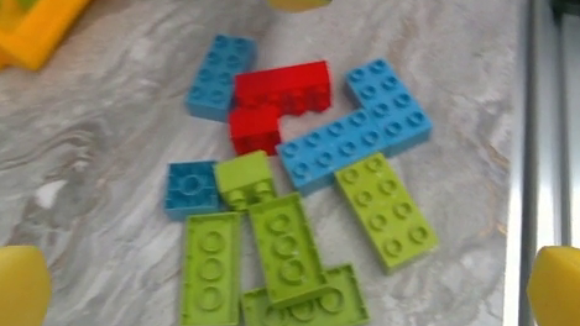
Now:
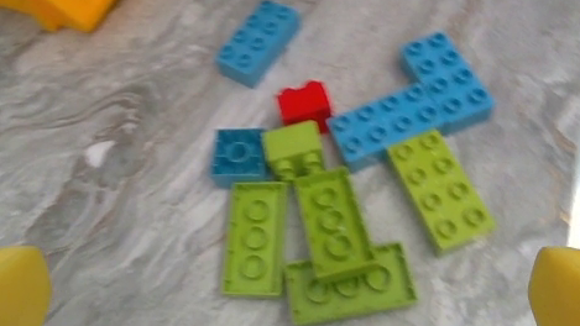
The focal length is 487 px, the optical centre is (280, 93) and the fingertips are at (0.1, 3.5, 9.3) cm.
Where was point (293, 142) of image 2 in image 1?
[245, 172]
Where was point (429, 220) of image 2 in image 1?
[377, 240]
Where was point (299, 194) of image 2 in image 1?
[254, 221]
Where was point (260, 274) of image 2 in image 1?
[217, 306]
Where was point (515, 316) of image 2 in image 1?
out of view
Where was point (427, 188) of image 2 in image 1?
[373, 209]
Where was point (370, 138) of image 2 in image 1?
[317, 163]
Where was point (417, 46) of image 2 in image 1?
[359, 73]
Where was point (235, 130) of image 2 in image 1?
[188, 163]
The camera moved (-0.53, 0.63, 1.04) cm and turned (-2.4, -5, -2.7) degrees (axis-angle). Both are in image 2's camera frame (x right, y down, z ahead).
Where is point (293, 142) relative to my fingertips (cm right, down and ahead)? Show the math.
Match in image 1: (245, 172)
Lens distortion: small
Corrected for the turn = (245, 172) rotated by (2.4, 5, 2.7) degrees = (284, 150)
Disparity in x = 284 − 293 = -9 px, too small to triangulate
Depth by eye ≈ 27.9 cm
Right of the camera = (x − centre x) × depth ÷ focal length = (293 − 280) × 27.9 ÷ 487 = 0.7 cm
Down from the camera = (y − centre y) × depth ÷ focal length = (142 − 93) × 27.9 ÷ 487 = 2.8 cm
Offset = (right, down, depth) − fingertips = (0.7, 2.8, 27.9) − (0.1, 3.5, 9.3) = (0.6, -0.7, 18.6) cm
If I closed now, would that point be between the fingertips? no
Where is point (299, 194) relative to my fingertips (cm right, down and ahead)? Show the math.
Match in image 1: (254, 221)
Lens distortion: small
Corrected for the turn = (254, 221) rotated by (2.4, 5, 2.7) degrees = (291, 199)
Disparity in x = 291 − 299 = -8 px, too small to triangulate
Depth by eye ≈ 28.0 cm
Right of the camera = (x − centre x) × depth ÷ focal length = (299 − 280) × 28.0 ÷ 487 = 1.1 cm
Down from the camera = (y − centre y) × depth ÷ focal length = (194 − 93) × 28.0 ÷ 487 = 5.8 cm
Offset = (right, down, depth) − fingertips = (1.1, 5.8, 28.0) − (0.1, 3.5, 9.3) = (1.0, 2.3, 18.7) cm
If I closed now, would that point be between the fingertips? no
